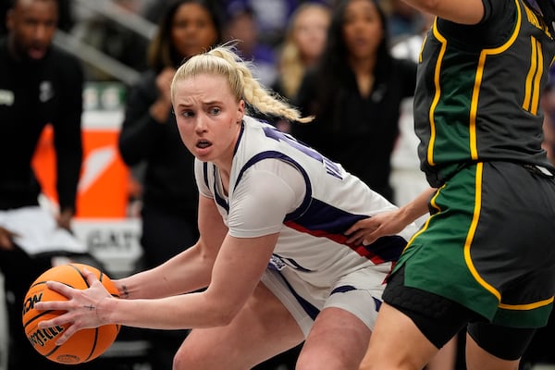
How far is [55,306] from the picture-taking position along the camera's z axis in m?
7.20

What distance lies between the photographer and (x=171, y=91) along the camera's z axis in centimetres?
761

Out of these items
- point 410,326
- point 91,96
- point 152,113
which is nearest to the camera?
point 410,326

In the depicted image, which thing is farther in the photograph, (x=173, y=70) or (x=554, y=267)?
(x=173, y=70)

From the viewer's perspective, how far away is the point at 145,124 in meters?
12.2

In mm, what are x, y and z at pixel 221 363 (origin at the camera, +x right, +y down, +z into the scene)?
(-219, 699, 8195)

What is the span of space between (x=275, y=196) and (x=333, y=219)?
62 cm

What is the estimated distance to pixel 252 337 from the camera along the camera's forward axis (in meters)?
8.32

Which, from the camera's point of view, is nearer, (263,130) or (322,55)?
(263,130)

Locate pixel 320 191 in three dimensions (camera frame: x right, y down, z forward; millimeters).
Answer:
(158, 26, 7719)

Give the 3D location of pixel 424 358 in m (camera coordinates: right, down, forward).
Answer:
(0.48, 0.56, 6.84)

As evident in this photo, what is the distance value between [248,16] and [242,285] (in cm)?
1034

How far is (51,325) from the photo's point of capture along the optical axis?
7.21 m

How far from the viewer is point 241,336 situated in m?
8.29

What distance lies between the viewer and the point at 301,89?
41.1 feet

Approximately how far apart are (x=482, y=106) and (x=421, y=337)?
805 millimetres

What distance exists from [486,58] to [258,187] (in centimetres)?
93

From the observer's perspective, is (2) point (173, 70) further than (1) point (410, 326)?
Yes

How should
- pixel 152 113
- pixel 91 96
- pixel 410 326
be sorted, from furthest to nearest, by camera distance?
1. pixel 91 96
2. pixel 152 113
3. pixel 410 326

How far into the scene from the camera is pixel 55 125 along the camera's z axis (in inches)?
514

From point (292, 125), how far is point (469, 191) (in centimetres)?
585

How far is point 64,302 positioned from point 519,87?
171 centimetres

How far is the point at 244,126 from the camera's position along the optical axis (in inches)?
302
